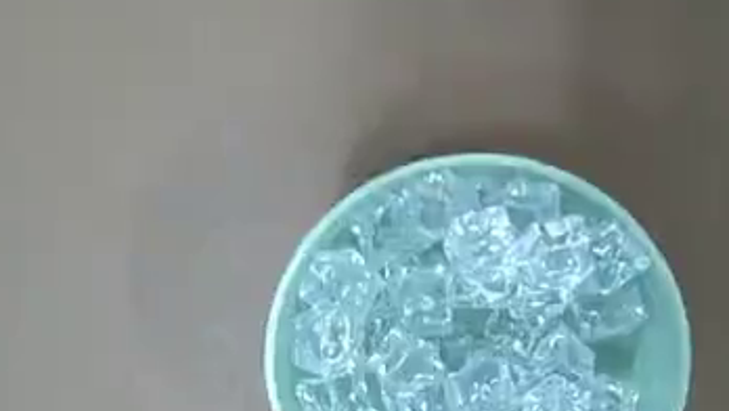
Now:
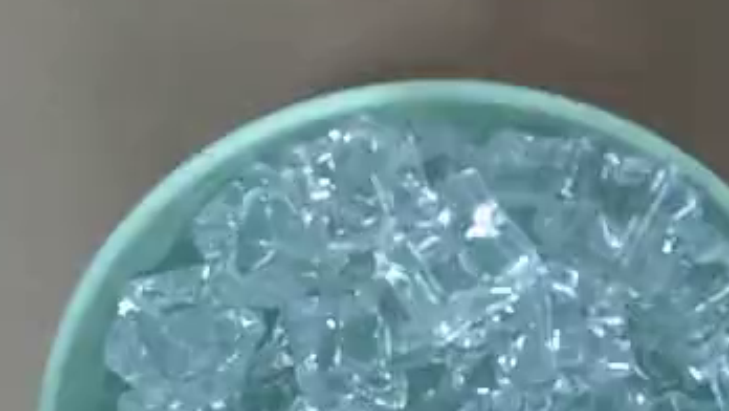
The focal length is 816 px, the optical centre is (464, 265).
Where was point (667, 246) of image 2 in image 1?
[600, 246]
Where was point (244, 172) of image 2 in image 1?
[379, 196]
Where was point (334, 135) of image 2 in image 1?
[428, 179]
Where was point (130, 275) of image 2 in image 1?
[318, 246]
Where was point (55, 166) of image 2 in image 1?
[250, 186]
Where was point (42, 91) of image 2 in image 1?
[248, 142]
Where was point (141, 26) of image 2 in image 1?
[310, 109]
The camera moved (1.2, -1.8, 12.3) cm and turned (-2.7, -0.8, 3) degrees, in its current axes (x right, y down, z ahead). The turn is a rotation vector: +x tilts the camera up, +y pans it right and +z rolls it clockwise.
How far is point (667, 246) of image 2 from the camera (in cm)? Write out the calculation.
Same point in image 1: (600, 246)
Lens distortion: small
Corrected for the turn = (600, 246) rotated by (2.7, 0.8, -3) degrees = (610, 200)
Shift in x = 610 − 667 = -57 px
Pixels from centre = 610 − 464 = 146 px
Depth = (focal length × move right − pixels from centre × move ahead) ÷ shift = (816 × 1.2 − 146 × 12.3) ÷ (-57) = (979.2 − 1795.8) ÷ (-57) = -816.6 ÷ (-57) = 14.3 cm
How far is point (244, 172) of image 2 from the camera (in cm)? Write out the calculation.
Same point in image 1: (379, 196)
Lens distortion: small
Corrected for the turn = (379, 196) rotated by (2.7, 0.8, -3) degrees = (386, 162)
Shift in x = 386 − 244 = 142 px
Pixels from centre = 386 − 464 = -78 px
Depth = (focal length × move right − pixels from centre × move ahead) ÷ shift = (816 × 1.2 − (-78) × 12.3) ÷ 142 = (979.2 − (-959.4)) ÷ 142 = 1938.6 ÷ 142 = 13.7 cm
